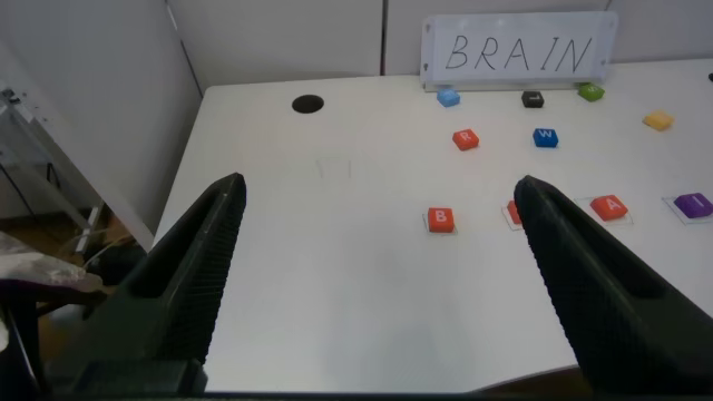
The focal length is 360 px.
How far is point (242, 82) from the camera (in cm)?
71.8
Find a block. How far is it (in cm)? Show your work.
Pixel: (607, 205)
Opposite edges: (598, 197), (618, 217)
Size in the image = √((618 - 598)² + (217 - 197)²) = 28 px
Real size ≈ 3.5 cm
Distance from the camera = focal length × real size / size in the image = 360 × 3.5 / 28 = 45.0 cm
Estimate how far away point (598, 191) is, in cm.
51.1
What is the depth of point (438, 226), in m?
0.461
